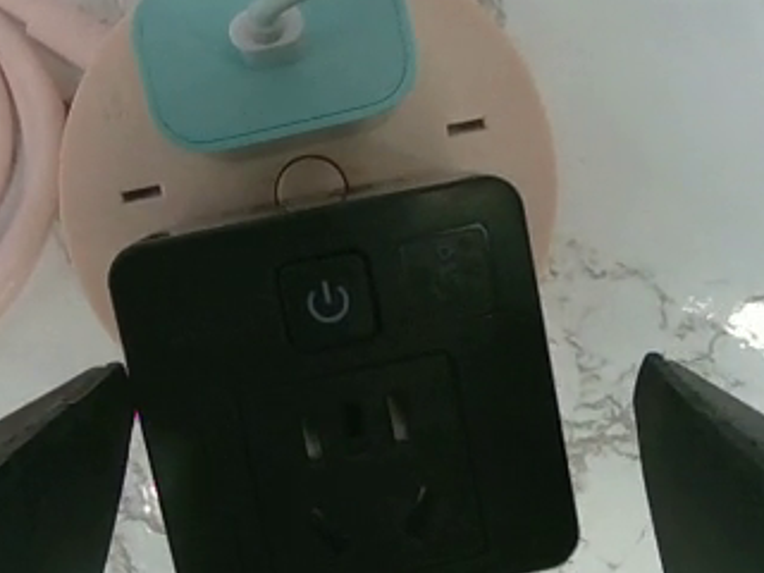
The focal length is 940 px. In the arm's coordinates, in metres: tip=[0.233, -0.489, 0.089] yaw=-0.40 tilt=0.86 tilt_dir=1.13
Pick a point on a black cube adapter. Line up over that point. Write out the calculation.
Black cube adapter: at (330, 485)
Spot straight below the gripper: (380, 388)
Error right in the image: about -0.007 m
Error up in the image: about -0.011 m
Image right, in the arm's axes = (cos(yaw), sin(yaw)) = (cos(-0.40), sin(-0.40)) = (0.921, -0.389)
Image up, in the arm's axes = (-sin(yaw), cos(yaw)) = (0.389, 0.921)
Move = error right * image right + error up * image up = -0.007 * (0.921, -0.389) + (-0.011) * (0.389, 0.921) = (-0.011, -0.007) m
Goal = tip + move = (0.233, -0.489) + (-0.011, -0.007) = (0.222, -0.496) m
Distance to move = sqrt((-0.011)^2 + (-0.007)^2) = 0.013 m
Lined up before moving (within 0.02 m)? 0.013 < 0.02, so yes
